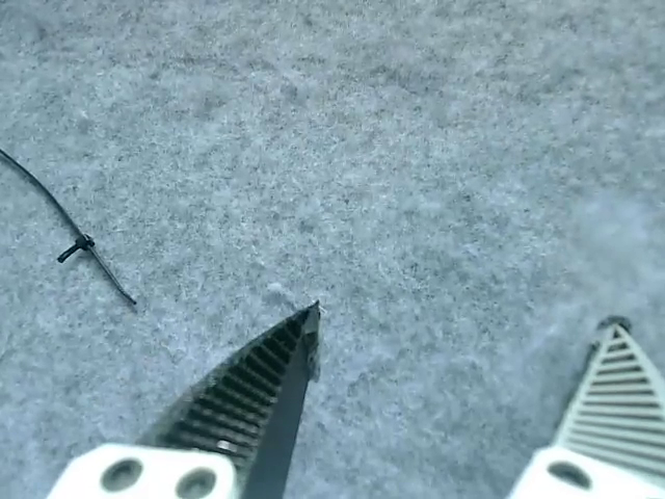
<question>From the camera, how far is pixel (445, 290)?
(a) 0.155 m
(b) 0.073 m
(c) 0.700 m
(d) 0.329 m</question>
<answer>a</answer>
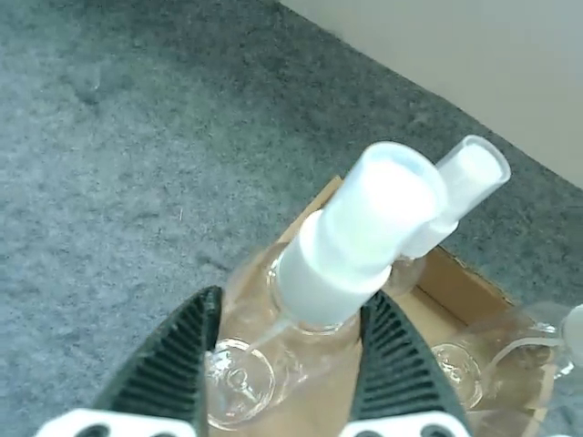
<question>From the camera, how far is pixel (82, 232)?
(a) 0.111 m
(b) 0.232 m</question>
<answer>b</answer>
